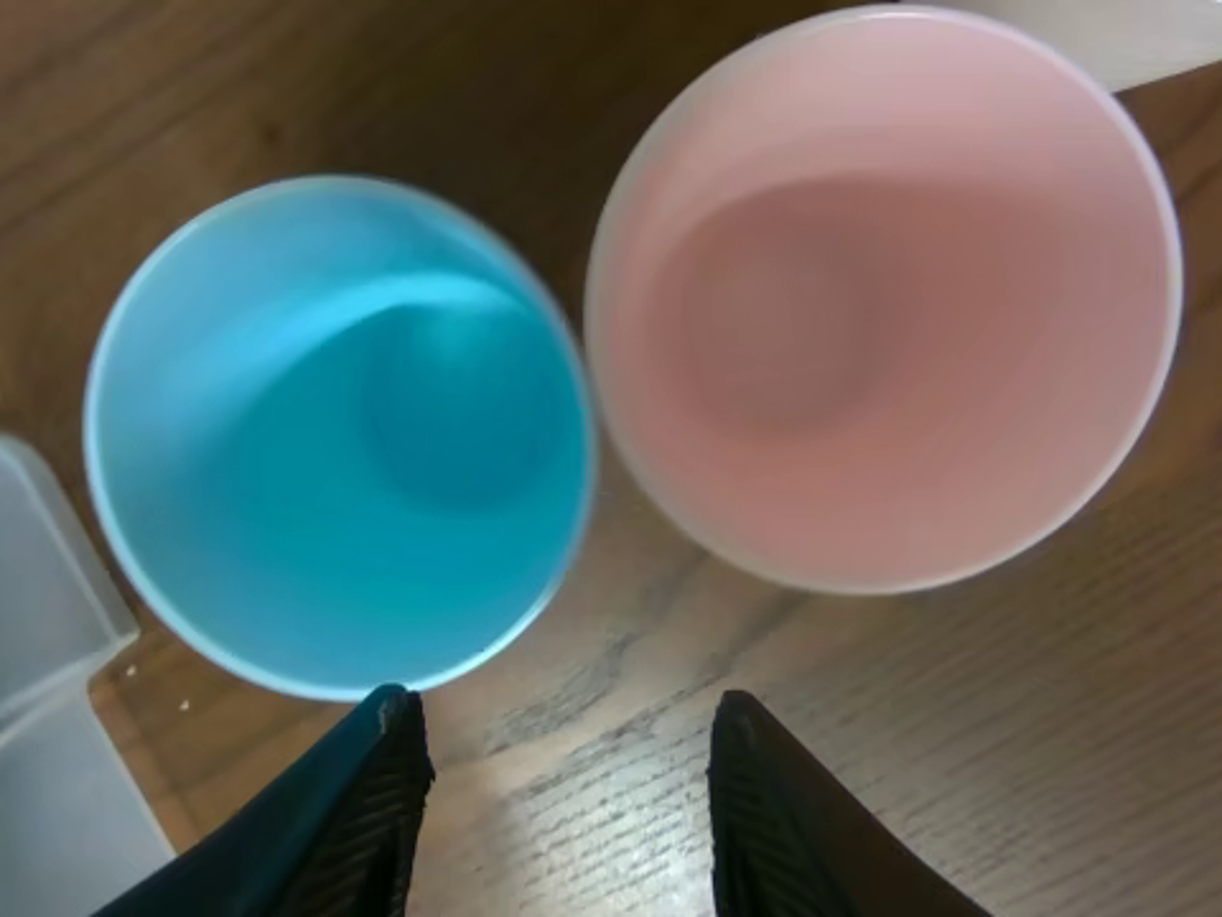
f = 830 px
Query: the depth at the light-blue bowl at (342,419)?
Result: 7.7in
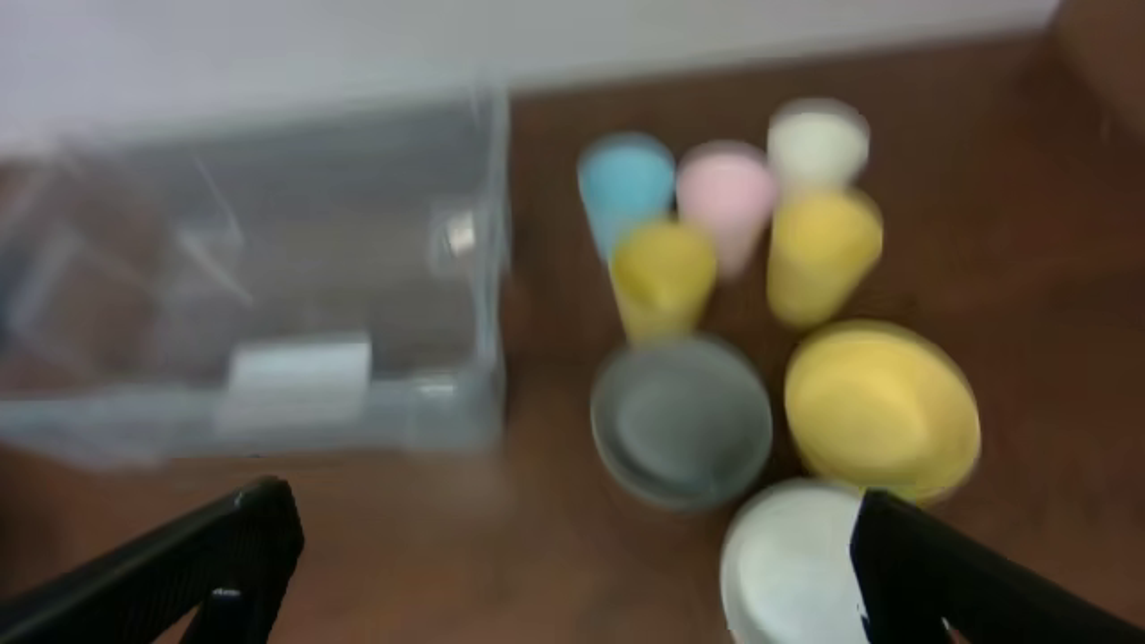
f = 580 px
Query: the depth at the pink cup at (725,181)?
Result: 18.5in
